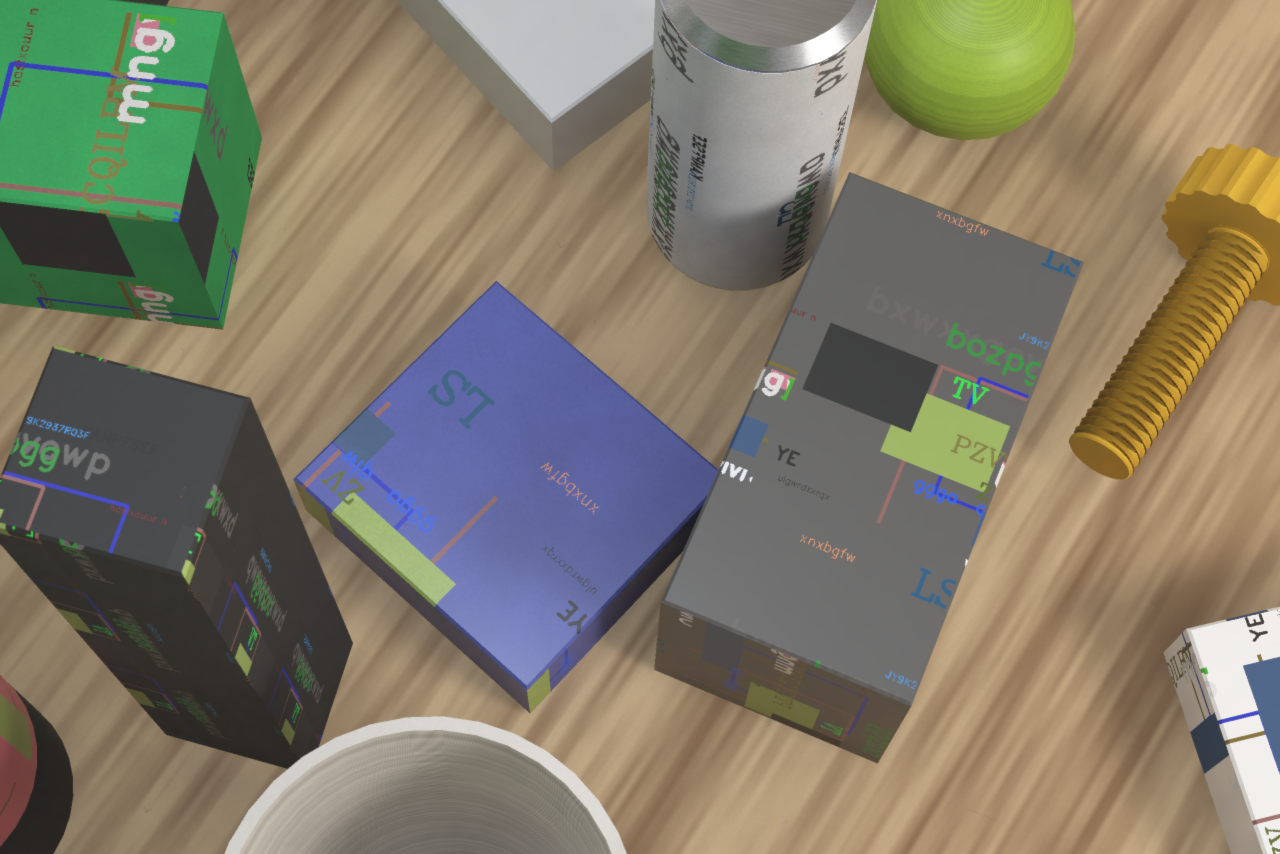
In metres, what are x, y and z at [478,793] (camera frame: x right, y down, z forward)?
(-0.038, 0.086, 0.507)

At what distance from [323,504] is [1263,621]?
249mm

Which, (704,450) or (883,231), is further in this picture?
(704,450)

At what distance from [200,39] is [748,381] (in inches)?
7.01

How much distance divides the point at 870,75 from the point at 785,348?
0.123 m

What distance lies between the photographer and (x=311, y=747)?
0.570 meters

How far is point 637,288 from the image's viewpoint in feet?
2.064

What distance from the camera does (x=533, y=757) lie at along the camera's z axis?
1.541 ft

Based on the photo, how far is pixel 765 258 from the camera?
606mm

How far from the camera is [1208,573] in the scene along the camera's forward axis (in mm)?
602

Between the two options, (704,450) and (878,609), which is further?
(704,450)

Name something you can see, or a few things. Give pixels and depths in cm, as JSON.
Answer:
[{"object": "box", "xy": [863, 468], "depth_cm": 53.8}]

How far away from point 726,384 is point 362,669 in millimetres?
130

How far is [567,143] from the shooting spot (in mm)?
632

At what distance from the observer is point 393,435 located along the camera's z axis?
1.911 feet

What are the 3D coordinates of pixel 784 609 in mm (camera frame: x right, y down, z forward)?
(35, 44, 525)

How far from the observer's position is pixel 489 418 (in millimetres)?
585

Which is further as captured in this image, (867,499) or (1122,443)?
(1122,443)
